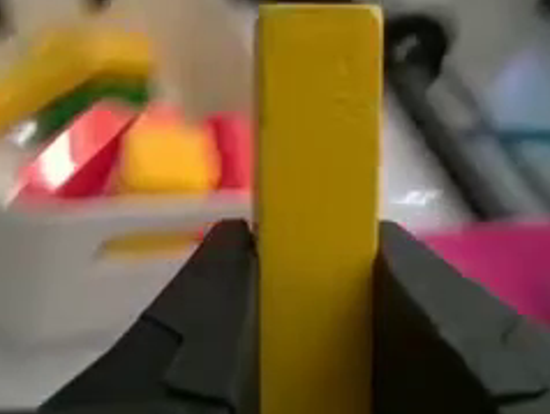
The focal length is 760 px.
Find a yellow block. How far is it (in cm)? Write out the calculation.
Pixel: (317, 102)
Opposite edges: (262, 279), (370, 279)
Size in pixels = 370 - 262 = 108 px
Physical size ≈ 1.3 cm
Distance = focal length × physical size / size in pixels = 760 × 1.3 / 108 = 9.1 cm
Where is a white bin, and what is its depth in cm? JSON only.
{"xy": [61, 290], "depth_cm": 26.2}
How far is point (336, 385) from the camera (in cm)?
8.9
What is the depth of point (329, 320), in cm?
8.8
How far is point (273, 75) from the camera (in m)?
0.086
